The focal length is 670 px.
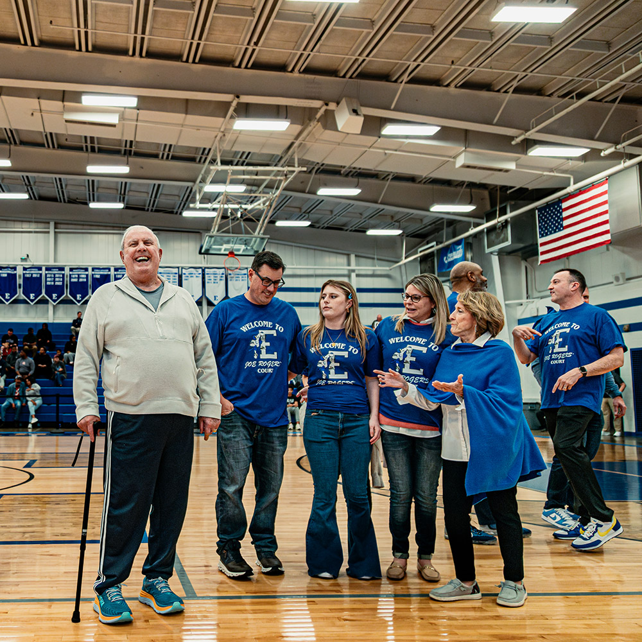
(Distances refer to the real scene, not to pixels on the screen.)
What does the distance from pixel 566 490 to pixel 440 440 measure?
1.91m

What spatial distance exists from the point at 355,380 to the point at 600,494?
190 centimetres

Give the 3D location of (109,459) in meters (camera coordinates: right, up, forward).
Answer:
(-0.99, -0.64, 3.10)

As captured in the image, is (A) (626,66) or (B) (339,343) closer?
(B) (339,343)

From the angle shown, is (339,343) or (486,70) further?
(486,70)

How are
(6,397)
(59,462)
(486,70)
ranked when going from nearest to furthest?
(59,462) → (486,70) → (6,397)

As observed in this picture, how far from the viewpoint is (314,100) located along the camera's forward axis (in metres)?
11.8

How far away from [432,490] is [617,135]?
1200cm

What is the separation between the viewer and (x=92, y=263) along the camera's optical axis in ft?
74.2

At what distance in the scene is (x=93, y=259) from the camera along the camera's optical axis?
23047mm

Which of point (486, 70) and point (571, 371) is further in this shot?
point (486, 70)

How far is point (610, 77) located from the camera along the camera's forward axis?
39.8ft

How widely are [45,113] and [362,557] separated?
1146 cm

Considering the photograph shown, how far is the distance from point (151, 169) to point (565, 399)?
15.6 metres

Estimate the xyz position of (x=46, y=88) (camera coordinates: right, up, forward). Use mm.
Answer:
(-4552, 3860, 11039)

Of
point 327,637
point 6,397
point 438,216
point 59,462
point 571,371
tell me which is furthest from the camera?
point 438,216

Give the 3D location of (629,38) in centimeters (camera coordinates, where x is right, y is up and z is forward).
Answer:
(493, 452, 1065)

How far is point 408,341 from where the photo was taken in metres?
3.87

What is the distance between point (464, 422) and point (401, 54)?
361 inches

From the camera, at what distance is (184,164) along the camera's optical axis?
1809 centimetres

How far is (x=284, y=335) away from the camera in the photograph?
158 inches

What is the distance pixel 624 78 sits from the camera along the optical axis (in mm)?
10938

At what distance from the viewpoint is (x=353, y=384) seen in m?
3.87
